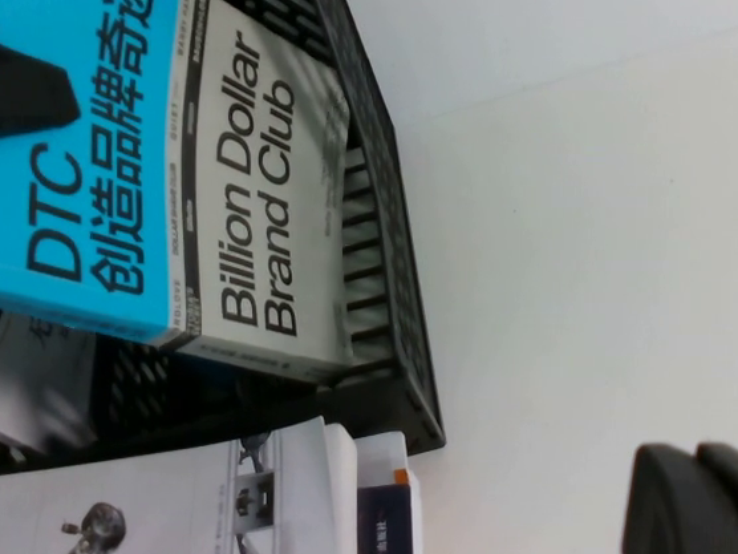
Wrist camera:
I wonder if the stand at pixel [392, 298] is further away from the camera than the white table at pixel [584, 258].
Options: Yes | No
Answer: No
please estimate depth for the point at [356, 550]
Options: 17.1 centimetres | 35.7 centimetres
Answer: 35.7 centimetres
Find the difference in distance from the camera, the point at [182, 112] versus the point at [656, 504].
Options: 42.9 centimetres | 69.2 centimetres | 26.6 centimetres | 16.5 centimetres
Answer: 26.6 centimetres
How much extra distance from the camera does the point at [471, 137] have compared with the point at [461, 448]?
Options: 25.6 centimetres | 12.1 centimetres
Answer: 12.1 centimetres
Looking at this photo, is the point at [23, 427] or the point at [574, 134] farther from where the picture was taken?
Options: the point at [23, 427] | the point at [574, 134]
Answer: the point at [574, 134]
